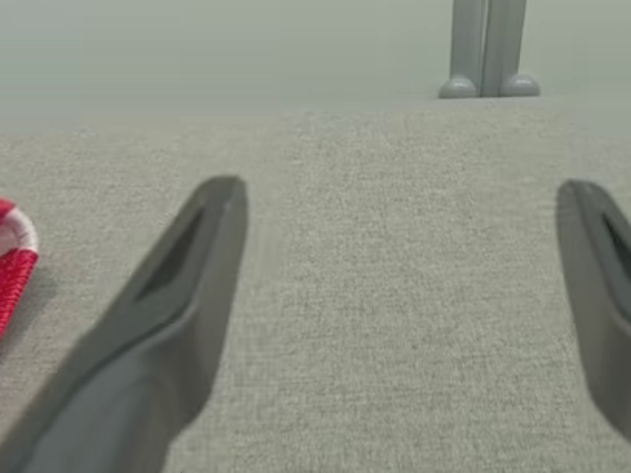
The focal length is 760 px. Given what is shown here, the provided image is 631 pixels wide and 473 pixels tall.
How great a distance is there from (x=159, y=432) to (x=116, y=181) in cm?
30.4

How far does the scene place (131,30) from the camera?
2.359 feet

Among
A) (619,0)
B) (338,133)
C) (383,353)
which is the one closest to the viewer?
(383,353)

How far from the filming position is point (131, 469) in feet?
0.244

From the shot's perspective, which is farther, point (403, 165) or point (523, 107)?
point (523, 107)

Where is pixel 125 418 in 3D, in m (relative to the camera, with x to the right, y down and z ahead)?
(-0.018, 0.017, 0.075)

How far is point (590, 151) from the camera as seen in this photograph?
37.1 cm

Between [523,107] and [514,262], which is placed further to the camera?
[523,107]

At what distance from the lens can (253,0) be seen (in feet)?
2.314

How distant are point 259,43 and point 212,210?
26.03 inches

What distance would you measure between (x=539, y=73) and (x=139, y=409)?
75.1 cm

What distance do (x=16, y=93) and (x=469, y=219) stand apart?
0.574m

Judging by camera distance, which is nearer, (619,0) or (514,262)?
(514,262)

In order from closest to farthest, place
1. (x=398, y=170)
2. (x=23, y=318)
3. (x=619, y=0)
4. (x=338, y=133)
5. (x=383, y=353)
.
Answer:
(x=383, y=353) < (x=23, y=318) < (x=398, y=170) < (x=338, y=133) < (x=619, y=0)

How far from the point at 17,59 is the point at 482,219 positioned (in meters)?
0.567

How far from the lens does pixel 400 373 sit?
25.8cm

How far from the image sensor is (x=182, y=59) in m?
0.739

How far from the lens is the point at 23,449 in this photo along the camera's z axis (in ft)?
0.232

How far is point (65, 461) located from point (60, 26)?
28.15 inches

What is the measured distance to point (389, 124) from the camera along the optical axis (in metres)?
0.409

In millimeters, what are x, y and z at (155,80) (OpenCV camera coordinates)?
(-158, -156, 750)

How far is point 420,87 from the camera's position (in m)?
0.757

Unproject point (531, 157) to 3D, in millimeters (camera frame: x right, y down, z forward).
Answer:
(109, -40, 368)
